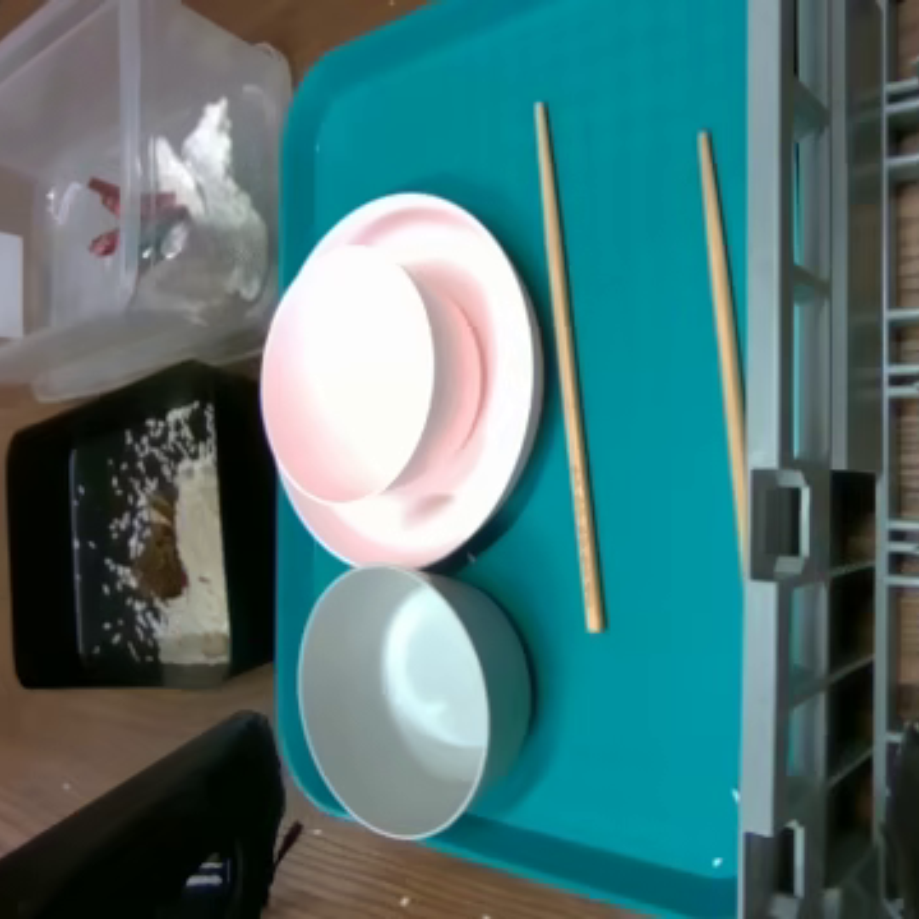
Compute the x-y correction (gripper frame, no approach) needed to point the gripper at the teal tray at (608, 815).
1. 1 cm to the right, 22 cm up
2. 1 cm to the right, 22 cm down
2.
